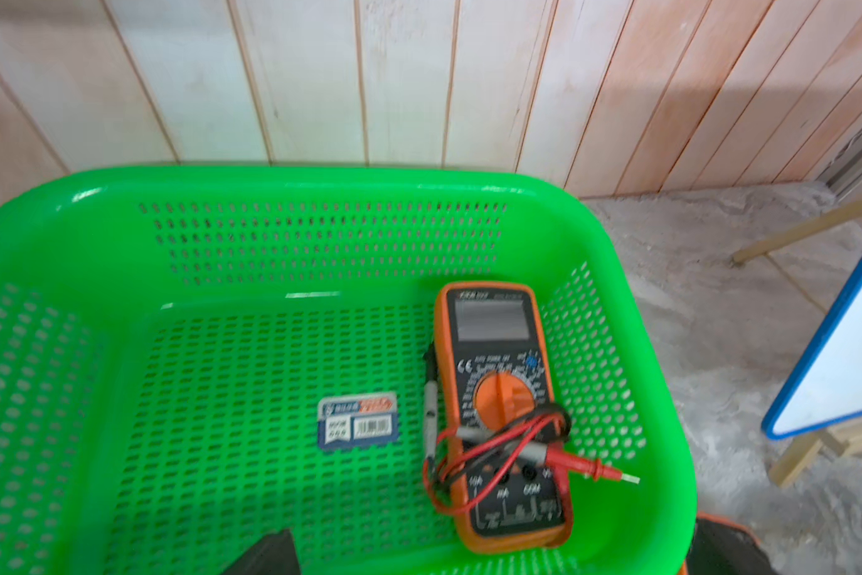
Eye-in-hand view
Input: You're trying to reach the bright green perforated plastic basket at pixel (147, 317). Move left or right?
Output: Left.
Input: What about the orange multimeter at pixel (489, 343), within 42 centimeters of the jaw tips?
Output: Yes.
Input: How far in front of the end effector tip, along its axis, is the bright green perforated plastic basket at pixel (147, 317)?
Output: Roughly 20.4 centimeters.
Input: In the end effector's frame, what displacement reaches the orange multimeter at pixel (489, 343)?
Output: 0.3 centimeters to the left, 7.2 centimeters down and 19.9 centimeters forward.
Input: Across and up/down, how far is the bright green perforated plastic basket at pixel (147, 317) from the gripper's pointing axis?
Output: 24.8 centimeters to the left and 5.5 centimeters down.
